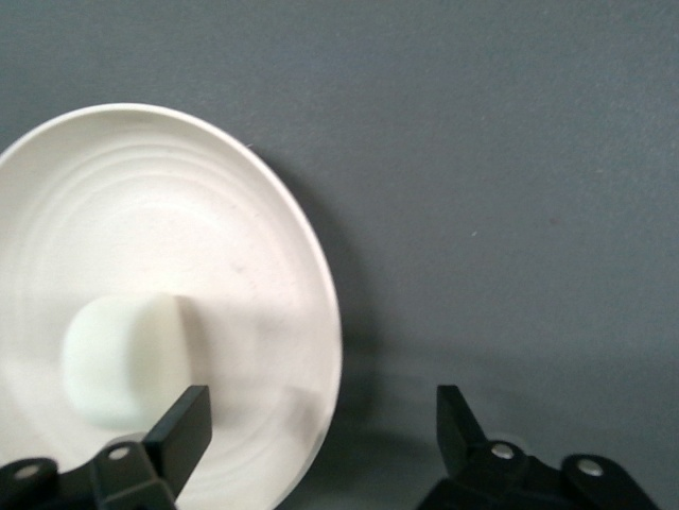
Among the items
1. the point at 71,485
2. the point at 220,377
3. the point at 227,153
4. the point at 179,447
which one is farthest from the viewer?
the point at 220,377

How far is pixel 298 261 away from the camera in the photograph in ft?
0.60

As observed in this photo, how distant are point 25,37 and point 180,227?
137mm

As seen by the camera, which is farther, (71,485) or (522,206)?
(522,206)

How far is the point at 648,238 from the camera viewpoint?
0.550 ft

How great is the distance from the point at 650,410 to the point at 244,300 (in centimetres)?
18.4

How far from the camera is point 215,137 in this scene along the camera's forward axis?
0.556ft

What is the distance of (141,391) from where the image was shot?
0.682 feet

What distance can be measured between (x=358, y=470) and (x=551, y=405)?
0.09 meters

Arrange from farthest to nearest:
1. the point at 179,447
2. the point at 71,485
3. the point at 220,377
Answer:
the point at 220,377 > the point at 179,447 > the point at 71,485

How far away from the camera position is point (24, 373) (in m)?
0.21

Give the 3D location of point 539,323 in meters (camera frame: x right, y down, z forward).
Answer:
(0.086, 0.029, 0.178)

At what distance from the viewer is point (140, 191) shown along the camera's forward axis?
19.9cm

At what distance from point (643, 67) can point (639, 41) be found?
10mm

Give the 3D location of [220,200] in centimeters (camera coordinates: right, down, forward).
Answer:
(-5.7, -2.6, 19.2)

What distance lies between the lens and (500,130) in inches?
6.92

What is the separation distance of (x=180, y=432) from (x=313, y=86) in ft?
0.50

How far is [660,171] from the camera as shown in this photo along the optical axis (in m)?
0.17

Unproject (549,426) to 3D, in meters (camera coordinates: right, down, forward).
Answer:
(0.091, 0.075, 0.180)

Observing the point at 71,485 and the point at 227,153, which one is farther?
the point at 227,153

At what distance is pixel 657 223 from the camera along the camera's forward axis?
0.547 ft

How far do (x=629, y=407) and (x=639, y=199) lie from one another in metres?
0.09

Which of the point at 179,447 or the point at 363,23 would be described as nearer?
the point at 179,447
